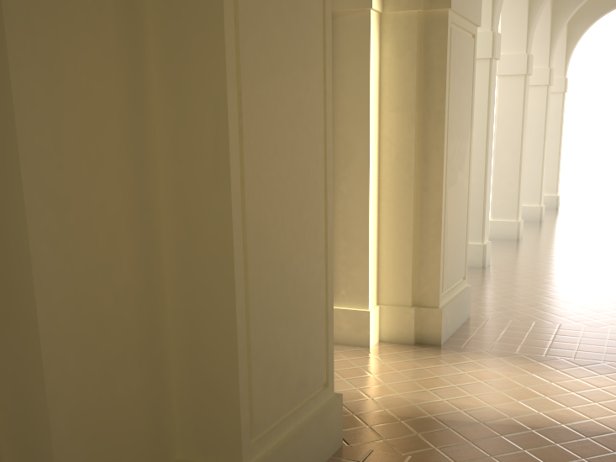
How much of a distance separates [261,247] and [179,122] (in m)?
0.83

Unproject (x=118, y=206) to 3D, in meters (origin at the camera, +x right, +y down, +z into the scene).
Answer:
(-0.97, -0.12, 3.87)

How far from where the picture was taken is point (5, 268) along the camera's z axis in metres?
3.40

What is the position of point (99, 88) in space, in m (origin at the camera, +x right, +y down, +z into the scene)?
(-1.01, -0.68, 3.74)

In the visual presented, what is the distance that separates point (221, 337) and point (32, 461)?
1.18 m

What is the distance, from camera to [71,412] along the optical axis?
3556 mm

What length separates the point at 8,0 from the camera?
127 inches

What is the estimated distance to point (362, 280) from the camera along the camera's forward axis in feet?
26.9

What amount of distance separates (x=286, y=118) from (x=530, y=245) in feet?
40.3

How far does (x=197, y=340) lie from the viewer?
4226 millimetres

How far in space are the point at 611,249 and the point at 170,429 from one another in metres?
12.9

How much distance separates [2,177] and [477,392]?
4.75 m

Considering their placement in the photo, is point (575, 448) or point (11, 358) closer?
point (11, 358)

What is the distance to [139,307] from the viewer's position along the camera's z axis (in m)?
4.04

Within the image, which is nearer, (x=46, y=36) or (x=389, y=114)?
(x=46, y=36)

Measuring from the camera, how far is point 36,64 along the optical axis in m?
3.37

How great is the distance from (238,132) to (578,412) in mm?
3980

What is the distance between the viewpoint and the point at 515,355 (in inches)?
308

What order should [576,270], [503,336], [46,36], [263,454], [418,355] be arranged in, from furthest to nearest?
[576,270]
[503,336]
[418,355]
[263,454]
[46,36]

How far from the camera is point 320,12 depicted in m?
4.98

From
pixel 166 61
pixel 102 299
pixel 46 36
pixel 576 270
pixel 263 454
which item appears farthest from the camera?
pixel 576 270

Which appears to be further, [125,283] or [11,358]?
[125,283]

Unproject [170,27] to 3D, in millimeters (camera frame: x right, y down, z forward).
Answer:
(-714, -1047, 4044)
